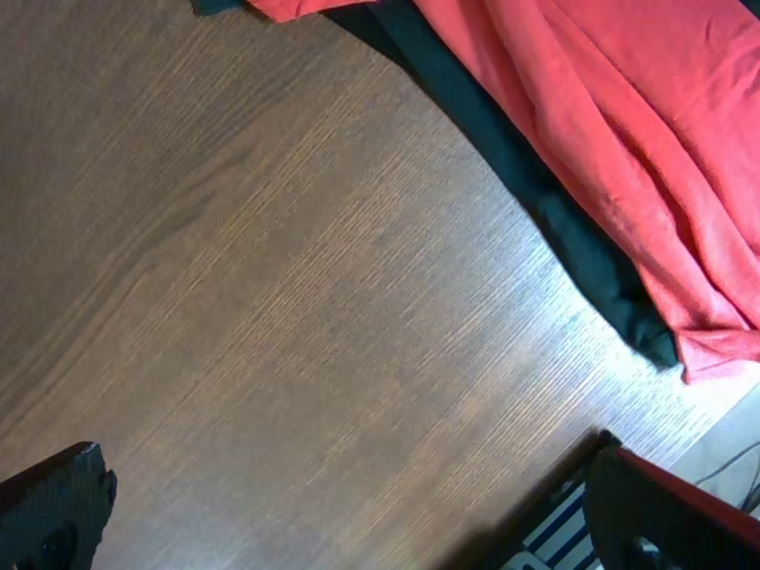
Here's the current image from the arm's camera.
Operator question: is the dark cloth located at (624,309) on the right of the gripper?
Yes
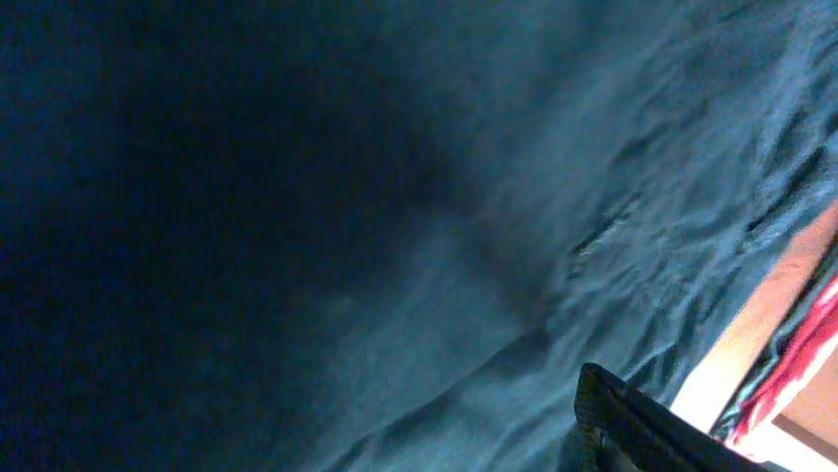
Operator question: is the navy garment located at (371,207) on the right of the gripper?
No
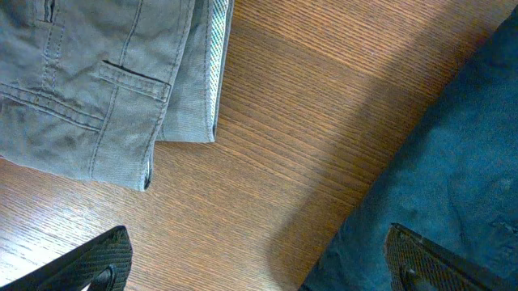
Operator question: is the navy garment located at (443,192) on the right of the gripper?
Yes
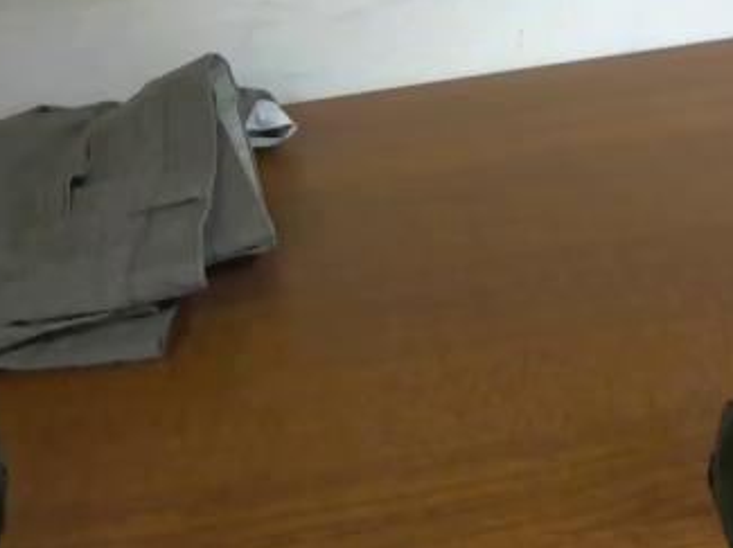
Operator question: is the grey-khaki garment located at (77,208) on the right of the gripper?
No
